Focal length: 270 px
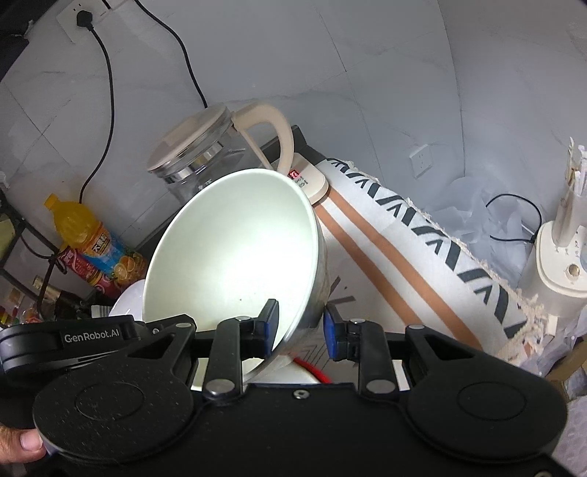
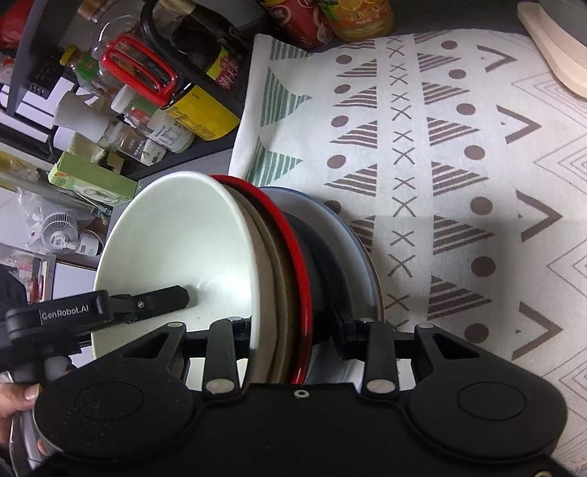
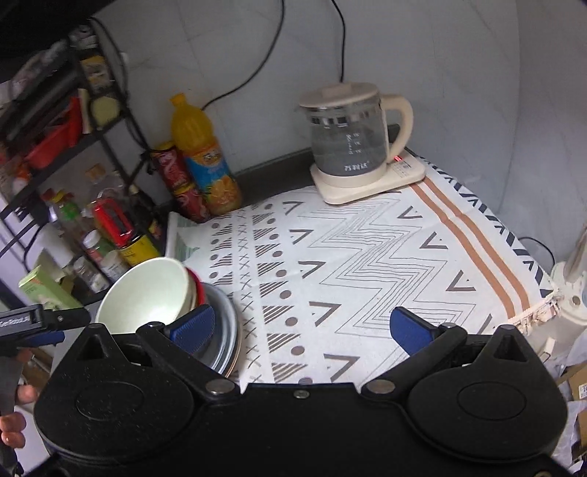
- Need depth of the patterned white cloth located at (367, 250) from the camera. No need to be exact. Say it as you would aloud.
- Forty-three centimetres.
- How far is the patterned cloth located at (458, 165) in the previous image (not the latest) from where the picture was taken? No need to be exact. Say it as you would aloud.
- Nineteen centimetres.
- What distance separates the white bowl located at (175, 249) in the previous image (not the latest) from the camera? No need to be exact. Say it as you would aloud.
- Seventeen centimetres.
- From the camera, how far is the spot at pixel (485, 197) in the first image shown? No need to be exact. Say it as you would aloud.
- Seventy-nine centimetres.
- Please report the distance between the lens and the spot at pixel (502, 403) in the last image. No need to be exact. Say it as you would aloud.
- Four centimetres.
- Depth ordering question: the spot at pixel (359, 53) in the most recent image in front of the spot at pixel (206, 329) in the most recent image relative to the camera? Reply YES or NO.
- NO.
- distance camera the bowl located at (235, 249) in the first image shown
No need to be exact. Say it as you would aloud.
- Twenty-one centimetres.
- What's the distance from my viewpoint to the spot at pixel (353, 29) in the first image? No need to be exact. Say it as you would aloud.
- Forty-seven centimetres.
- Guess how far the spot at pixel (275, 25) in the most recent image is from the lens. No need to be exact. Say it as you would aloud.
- Forty-three centimetres.
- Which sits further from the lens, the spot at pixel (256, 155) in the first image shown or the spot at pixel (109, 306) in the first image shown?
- The spot at pixel (109, 306) in the first image shown.
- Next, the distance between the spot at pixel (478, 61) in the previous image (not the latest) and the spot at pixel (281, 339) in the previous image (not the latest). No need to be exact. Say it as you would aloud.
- Thirty centimetres.
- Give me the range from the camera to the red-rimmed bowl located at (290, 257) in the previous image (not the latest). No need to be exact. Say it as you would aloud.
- Eleven centimetres.
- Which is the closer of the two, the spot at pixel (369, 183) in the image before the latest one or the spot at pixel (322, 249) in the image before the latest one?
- The spot at pixel (322, 249) in the image before the latest one.
